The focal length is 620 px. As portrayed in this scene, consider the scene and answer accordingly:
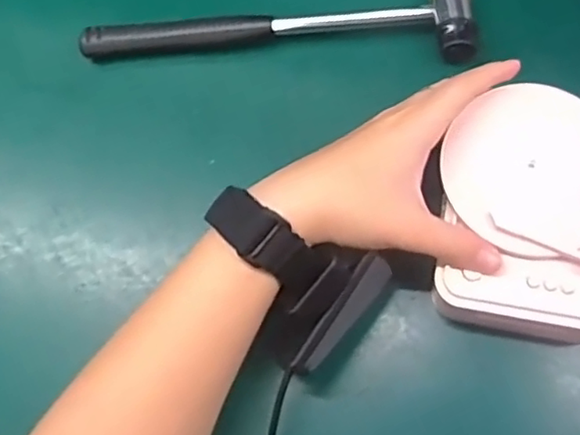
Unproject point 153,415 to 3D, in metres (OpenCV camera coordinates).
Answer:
(-0.059, 0.089, 0.335)

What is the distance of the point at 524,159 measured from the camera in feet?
1.100

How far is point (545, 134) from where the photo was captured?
0.334 meters

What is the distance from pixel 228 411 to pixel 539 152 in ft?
0.701

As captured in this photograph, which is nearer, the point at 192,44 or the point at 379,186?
the point at 379,186

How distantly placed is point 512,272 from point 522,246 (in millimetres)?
15

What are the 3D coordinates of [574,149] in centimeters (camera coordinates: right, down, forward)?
(16.1, -3.7, 32.9)

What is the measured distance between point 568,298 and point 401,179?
106 millimetres

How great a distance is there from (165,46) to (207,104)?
21.8cm

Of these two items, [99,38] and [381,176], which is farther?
[99,38]

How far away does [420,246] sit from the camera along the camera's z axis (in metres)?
0.319

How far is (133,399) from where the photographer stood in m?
0.331

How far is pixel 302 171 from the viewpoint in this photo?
1.057ft

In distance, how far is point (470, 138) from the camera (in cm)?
34.0

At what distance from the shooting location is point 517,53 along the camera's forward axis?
18.02 inches

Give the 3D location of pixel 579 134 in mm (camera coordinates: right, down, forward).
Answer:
(165, -46, 330)

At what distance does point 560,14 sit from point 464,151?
0.619ft

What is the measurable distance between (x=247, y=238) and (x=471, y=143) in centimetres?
13.3

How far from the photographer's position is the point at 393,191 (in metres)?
0.317

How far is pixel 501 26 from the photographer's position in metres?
0.461

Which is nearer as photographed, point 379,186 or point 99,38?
point 379,186
